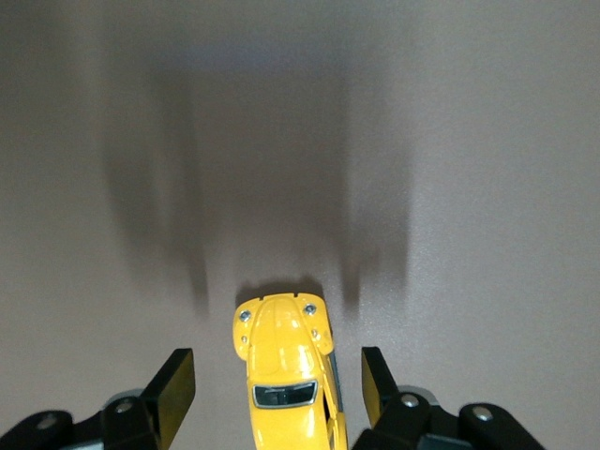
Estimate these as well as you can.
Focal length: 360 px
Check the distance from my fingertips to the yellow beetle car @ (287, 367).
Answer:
12 millimetres
